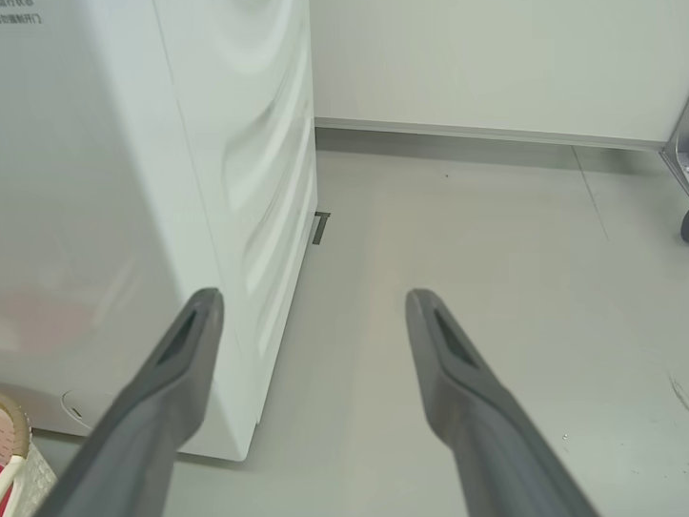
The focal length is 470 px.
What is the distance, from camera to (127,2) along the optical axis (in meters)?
0.207

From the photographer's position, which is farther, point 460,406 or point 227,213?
point 227,213

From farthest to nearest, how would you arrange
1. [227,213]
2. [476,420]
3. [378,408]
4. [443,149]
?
[443,149], [378,408], [227,213], [476,420]

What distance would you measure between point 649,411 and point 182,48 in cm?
59.0

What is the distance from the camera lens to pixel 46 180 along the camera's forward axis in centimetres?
23.2

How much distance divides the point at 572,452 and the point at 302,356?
12.48 inches

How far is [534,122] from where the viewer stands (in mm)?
847

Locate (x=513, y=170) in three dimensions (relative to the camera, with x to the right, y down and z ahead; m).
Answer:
(0.310, -0.164, 0.932)

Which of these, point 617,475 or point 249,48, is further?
point 617,475

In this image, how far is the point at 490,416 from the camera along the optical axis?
3.17 inches

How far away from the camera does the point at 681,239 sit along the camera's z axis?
774mm

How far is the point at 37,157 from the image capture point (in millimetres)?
224

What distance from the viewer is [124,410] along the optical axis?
73 millimetres

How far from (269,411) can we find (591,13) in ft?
2.354

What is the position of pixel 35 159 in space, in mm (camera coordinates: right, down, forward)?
(-157, -51, 225)

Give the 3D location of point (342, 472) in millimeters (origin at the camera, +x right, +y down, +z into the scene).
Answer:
(-3, 223, 478)

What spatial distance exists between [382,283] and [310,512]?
342 millimetres

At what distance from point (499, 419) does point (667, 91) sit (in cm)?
89.8

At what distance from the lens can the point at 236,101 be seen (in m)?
0.368

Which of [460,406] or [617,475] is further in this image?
[617,475]

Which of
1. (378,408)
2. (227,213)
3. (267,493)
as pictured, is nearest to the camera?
(227,213)

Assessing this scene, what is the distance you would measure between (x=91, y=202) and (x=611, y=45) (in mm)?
792

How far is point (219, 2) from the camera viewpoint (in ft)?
1.039
